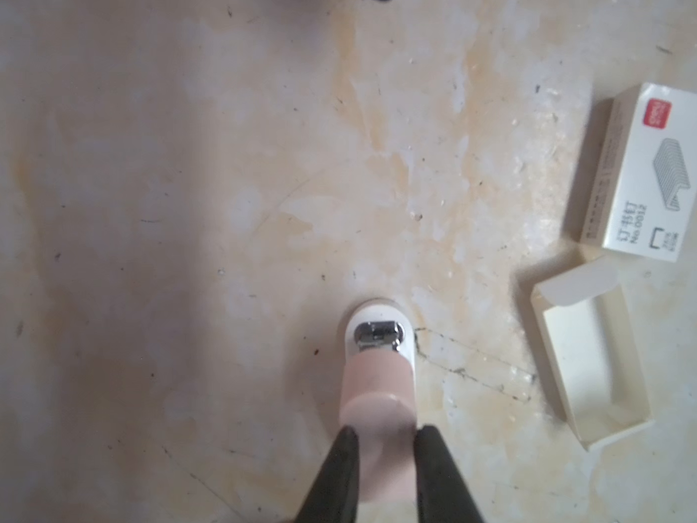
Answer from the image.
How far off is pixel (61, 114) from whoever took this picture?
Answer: 14.0 cm
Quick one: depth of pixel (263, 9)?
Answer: 12.7 cm
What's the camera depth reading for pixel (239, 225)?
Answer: 14.0 cm
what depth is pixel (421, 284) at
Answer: 13.6 cm
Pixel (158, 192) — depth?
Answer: 14.1 cm
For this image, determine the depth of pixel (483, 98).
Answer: 12.3 cm
